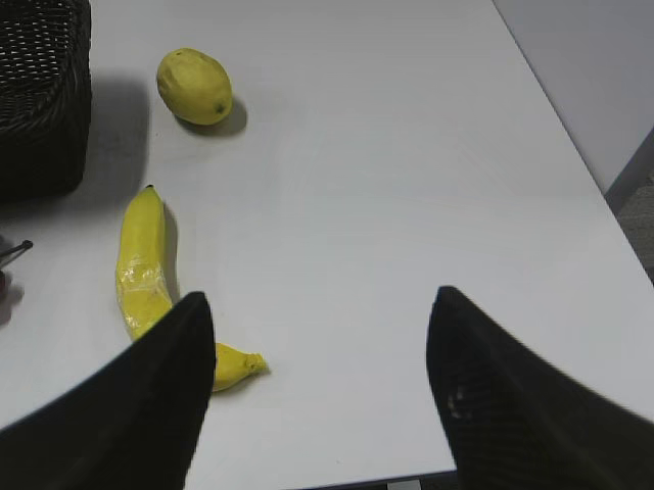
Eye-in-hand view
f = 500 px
Work out which of the banana at <144, 270> and the point at <282, 118> is closer to the camera.
The banana at <144, 270>.
Work out which of the point at <15, 408> and the point at <576, 160> is closer to the camera.
The point at <15, 408>.
Work out which of the point at <581, 421> and the point at <66, 298> is closer to the camera.
The point at <581, 421>.
Work out which of the point at <379, 385> and the point at <481, 325> is closer to the camera.
The point at <481, 325>.
How far off is the point at <379, 385> from the banana at <144, 270>?
7.1 in.
Give the 3D distance separating the point at <282, 118> and the point at <576, 160>.
10.7 in.
